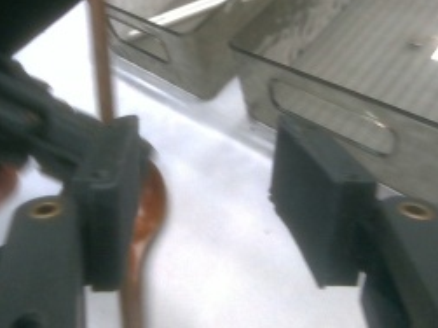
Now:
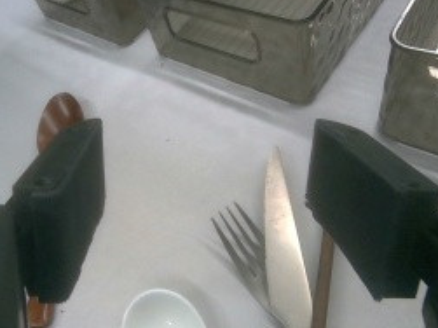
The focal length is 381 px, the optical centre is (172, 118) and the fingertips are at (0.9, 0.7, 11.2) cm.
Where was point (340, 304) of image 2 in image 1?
out of view
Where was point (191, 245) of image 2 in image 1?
out of view
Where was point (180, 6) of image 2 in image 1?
[294, 81]
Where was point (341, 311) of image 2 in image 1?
out of view
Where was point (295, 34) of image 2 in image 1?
out of view
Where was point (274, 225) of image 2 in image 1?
out of view
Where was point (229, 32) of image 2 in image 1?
[354, 117]
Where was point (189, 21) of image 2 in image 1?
[301, 96]
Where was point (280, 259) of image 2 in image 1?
out of view
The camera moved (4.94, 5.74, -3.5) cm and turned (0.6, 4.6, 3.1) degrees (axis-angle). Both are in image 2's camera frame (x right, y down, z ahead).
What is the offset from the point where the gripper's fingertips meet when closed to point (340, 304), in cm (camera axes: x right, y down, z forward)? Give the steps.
Match in image 1: out of view, so can't triangulate
Estimated depth ≈ 19.0 cm
Right of the camera ≈ 8.5 cm
Down from the camera ≈ 9.4 cm
From the fingertips = (right, down, depth) − fingertips = (8.5, 9.4, 19.0) − (0.9, 0.7, 11.2) = (7.6, 8.7, 7.8) cm
If I closed now, would that point be between the fingertips? no
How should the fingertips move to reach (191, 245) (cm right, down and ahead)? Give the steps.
Match in image 1: out of view, so can't triangulate
Estimated depth ≈ 23.0 cm
Right of the camera = (x − centre x) × depth / focal length = (191 − 172) × 23.0 / 381 = 1.1 cm
Down from the camera = (y − centre y) × depth / focal length = (245 − 118) × 23.0 / 381 = 7.7 cm
From the fingertips = (right, down, depth) − fingertips = (1.1, 7.7, 23.0) − (0.9, 0.7, 11.2) = (0.2, 7.0, 11.8) cm
If I closed now, would that point be between the fingertips? no
